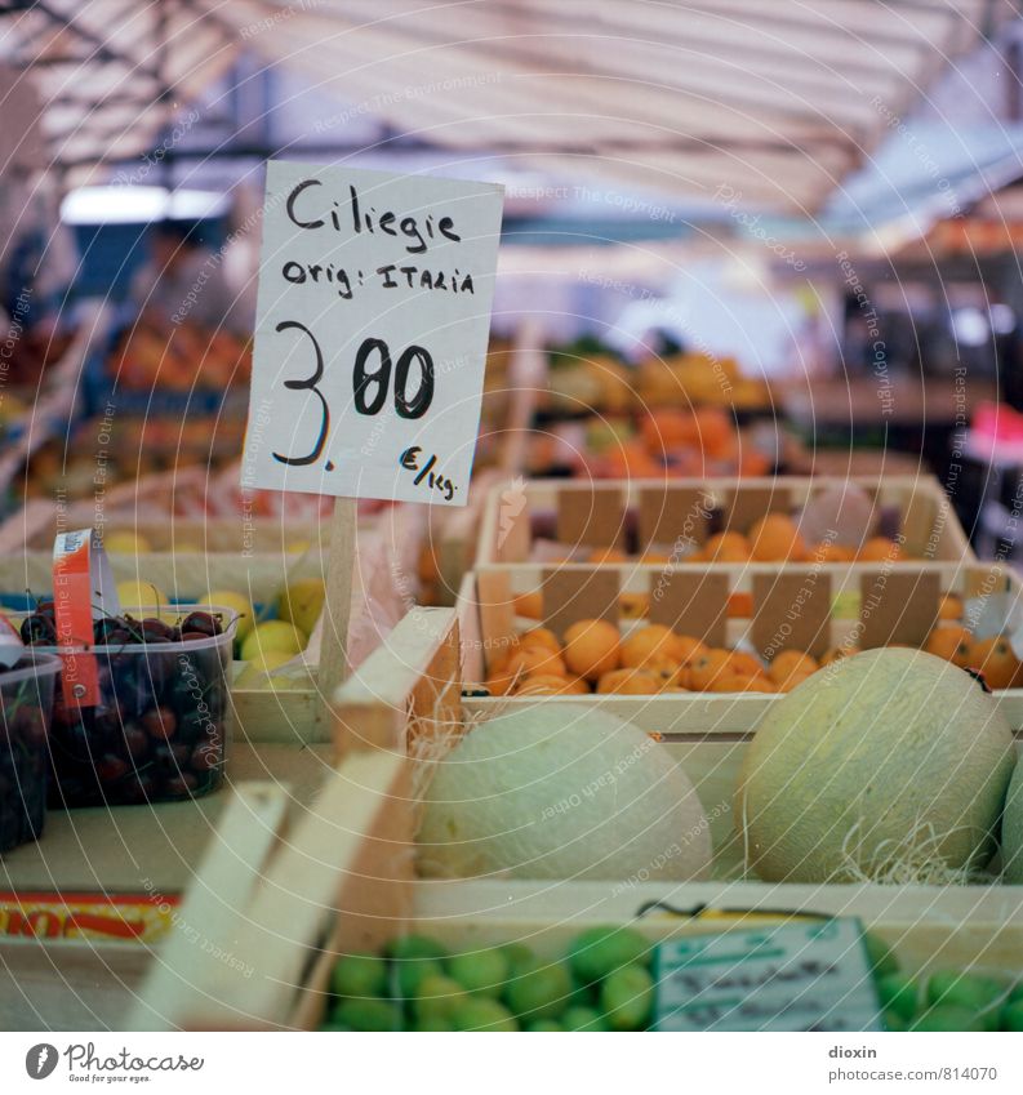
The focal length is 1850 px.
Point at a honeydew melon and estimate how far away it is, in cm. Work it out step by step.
Pixel: (563, 802)
Edges: (426, 795), (702, 810)
Size in pixels = sqrt((702 - 426)^2 + (810 - 795)^2) = 276 px
Physical size ≈ 15.1 cm
Depth = focal length * physical size / size in pixels = 1850 * 15.1 / 276 = 101.2 cm
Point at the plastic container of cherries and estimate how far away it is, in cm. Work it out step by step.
Pixel: (142, 707)
Edges: (96, 805), (188, 606)
Size in pixels = sqrt((188 - 96)^2 + (805 - 606)^2) = 219 px
Physical size ≈ 12.8 cm
Depth = focal length * physical size / size in pixels = 1850 * 12.8 / 219 = 108.1 cm
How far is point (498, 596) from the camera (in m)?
1.527
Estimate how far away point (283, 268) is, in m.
1.082
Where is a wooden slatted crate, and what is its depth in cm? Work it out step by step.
Pixel: (692, 519)
Edges: (483, 526), (951, 507)
Size in pixels = sqrt((951 - 483)^2 + (526 - 507)^2) = 468 px
Physical size ≈ 48.0 cm
Depth = focal length * physical size / size in pixels = 1850 * 48.0 / 468 = 189.7 cm
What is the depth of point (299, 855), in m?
0.894
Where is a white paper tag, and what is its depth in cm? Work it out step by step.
Pixel: (370, 333)
Edges: (355, 495), (386, 176)
Size in pixels = sqrt((386 - 355)^2 + (495 - 176)^2) = 321 px
Physical size ≈ 19.0 cm
Depth = focal length * physical size / size in pixels = 1850 * 19.0 / 321 = 109.5 cm
